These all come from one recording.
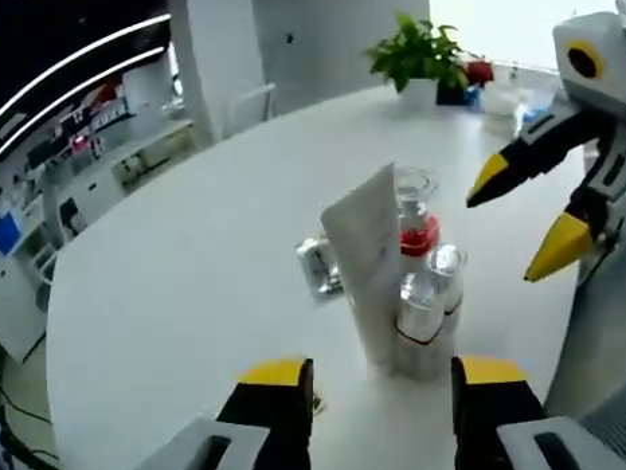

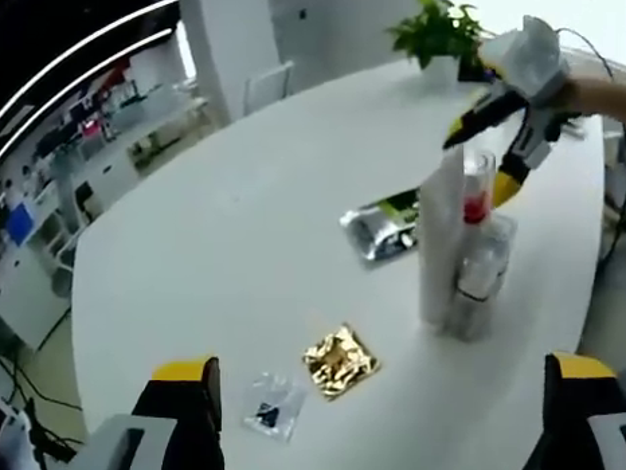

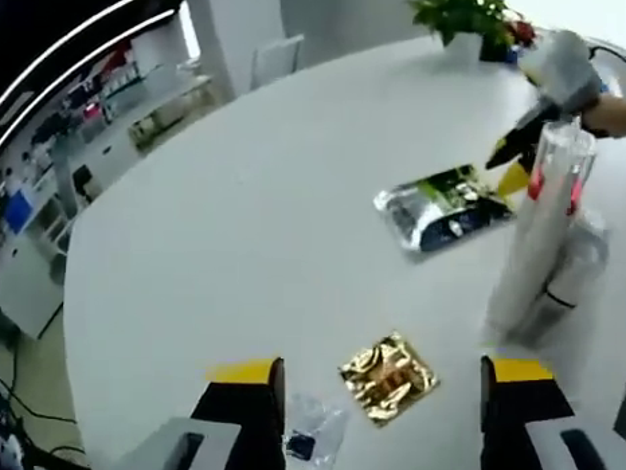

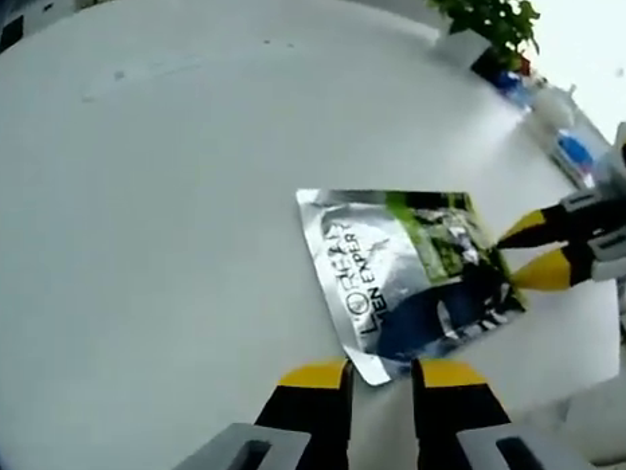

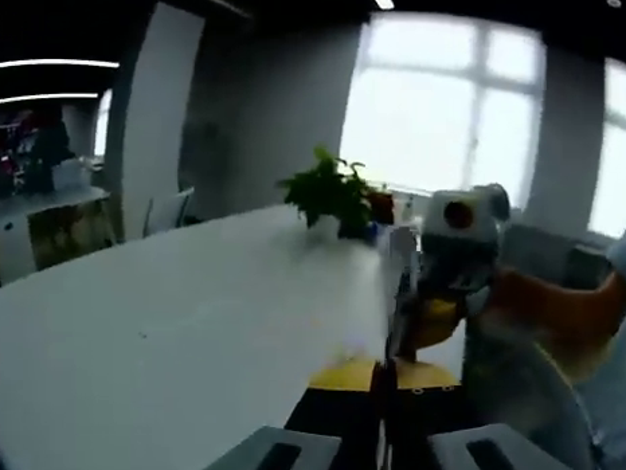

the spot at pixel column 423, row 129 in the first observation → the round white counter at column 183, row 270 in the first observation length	70.9 centimetres
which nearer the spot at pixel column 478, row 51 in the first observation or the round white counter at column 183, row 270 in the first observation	The round white counter at column 183, row 270 in the first observation
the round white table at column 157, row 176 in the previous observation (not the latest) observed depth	15.7 centimetres
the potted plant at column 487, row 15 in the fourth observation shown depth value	47.0 centimetres
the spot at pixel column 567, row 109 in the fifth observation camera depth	149.4 centimetres
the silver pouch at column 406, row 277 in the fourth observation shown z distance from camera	15.9 centimetres
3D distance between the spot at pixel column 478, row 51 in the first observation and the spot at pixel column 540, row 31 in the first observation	55.5 centimetres
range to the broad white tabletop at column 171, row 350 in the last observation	47.3 centimetres
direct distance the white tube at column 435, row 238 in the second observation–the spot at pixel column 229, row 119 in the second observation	271.3 centimetres
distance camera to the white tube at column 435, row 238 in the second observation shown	17.0 centimetres
